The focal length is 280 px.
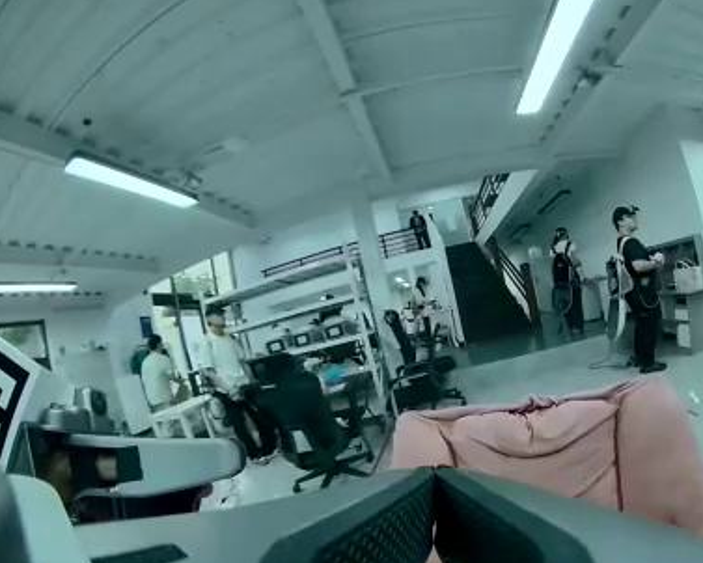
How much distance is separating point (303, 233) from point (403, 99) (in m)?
2.859

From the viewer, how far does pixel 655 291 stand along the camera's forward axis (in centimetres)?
164.2

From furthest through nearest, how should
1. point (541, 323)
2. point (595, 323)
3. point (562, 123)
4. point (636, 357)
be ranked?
1. point (541, 323)
2. point (595, 323)
3. point (562, 123)
4. point (636, 357)

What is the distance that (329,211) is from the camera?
3.613 meters

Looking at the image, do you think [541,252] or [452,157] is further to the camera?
[541,252]

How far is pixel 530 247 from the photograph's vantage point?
4533 mm

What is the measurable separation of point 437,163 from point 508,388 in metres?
2.816

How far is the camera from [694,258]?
160.8 centimetres

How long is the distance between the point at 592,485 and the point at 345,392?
196.9 centimetres

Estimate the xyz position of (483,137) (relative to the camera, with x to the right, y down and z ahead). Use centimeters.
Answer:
(137.4, -168.6, 281.7)

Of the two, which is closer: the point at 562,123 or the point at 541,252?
the point at 562,123

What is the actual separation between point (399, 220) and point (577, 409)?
4.700 metres

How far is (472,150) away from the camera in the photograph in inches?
121.64

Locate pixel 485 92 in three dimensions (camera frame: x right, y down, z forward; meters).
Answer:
(1.060, -1.739, 2.131)

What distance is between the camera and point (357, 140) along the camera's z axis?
2759mm

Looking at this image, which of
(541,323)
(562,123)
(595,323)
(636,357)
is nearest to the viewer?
(636,357)

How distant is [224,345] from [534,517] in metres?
3.004

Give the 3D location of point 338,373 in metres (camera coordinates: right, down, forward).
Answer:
(-0.161, 0.947, 2.879)

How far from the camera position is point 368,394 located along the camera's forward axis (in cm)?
268.5

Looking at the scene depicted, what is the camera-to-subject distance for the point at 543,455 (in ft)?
1.321

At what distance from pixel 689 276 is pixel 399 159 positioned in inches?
139.43

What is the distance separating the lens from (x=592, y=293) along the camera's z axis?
333.8cm
